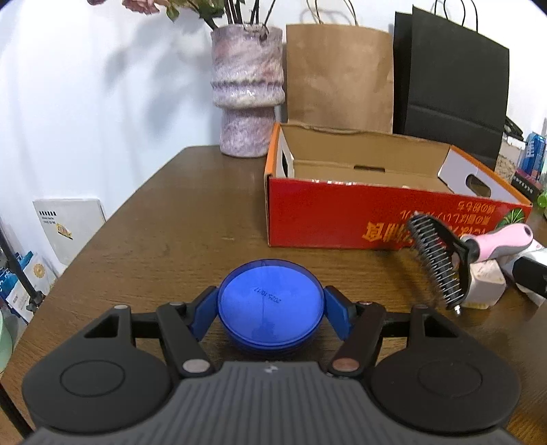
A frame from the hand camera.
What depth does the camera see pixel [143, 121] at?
52.4 centimetres.
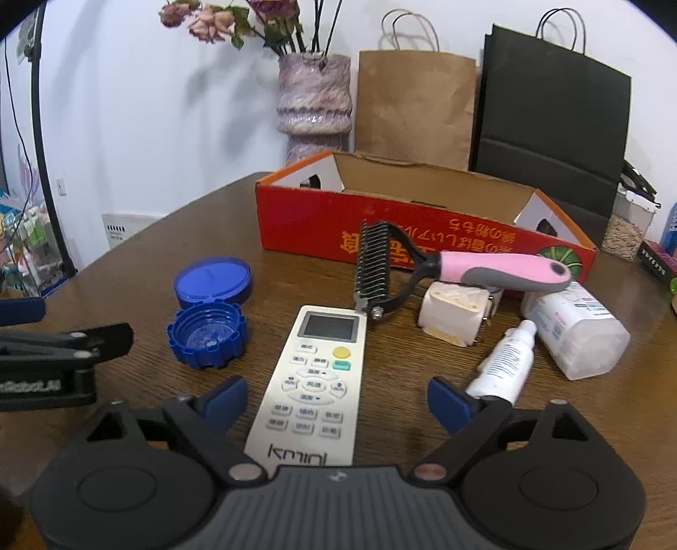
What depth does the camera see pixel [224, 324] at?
20.7 centimetres.
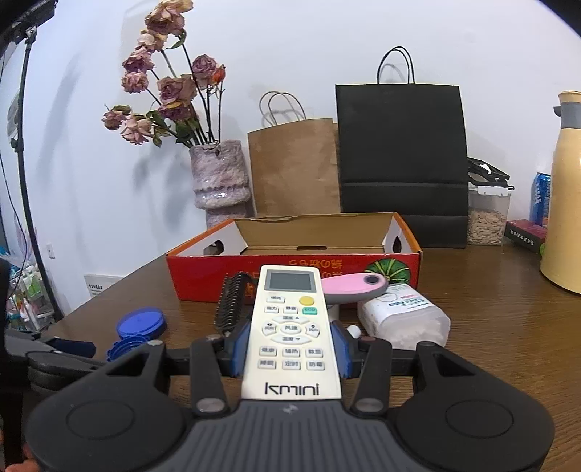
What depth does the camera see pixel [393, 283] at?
28.1 centimetres.
